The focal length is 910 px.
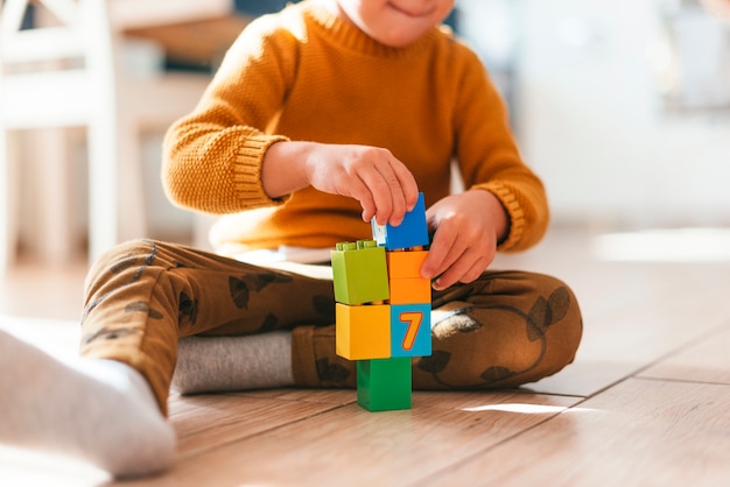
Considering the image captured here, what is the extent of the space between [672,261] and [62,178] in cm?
156

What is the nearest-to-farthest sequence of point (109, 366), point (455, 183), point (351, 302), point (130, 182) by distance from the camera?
point (109, 366)
point (351, 302)
point (130, 182)
point (455, 183)

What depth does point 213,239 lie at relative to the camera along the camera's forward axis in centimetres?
104

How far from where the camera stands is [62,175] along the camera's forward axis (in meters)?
2.41

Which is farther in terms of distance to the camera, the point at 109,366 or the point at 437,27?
the point at 437,27

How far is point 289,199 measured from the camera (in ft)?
2.89

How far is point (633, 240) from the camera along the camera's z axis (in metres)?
2.68

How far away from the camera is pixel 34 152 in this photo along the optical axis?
250 centimetres

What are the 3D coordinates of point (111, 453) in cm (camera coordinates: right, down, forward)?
(-15, 12, 54)

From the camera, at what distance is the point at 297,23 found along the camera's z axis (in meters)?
0.97

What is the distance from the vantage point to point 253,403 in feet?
2.58

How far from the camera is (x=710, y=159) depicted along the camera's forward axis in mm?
3096

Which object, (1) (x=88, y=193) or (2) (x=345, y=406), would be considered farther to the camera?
(1) (x=88, y=193)

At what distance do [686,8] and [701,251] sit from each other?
3.69 feet

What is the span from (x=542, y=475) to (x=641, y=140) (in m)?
2.82

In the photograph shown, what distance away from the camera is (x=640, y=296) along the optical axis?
1.52 metres

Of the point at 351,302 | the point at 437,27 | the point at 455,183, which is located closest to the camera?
the point at 351,302

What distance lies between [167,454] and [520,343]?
1.20 feet

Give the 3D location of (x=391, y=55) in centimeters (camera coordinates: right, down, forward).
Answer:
(3, -20, 98)

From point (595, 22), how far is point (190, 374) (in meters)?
2.73

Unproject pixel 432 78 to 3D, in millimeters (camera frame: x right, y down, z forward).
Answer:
(74, -182, 1005)

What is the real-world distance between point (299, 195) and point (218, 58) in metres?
1.56
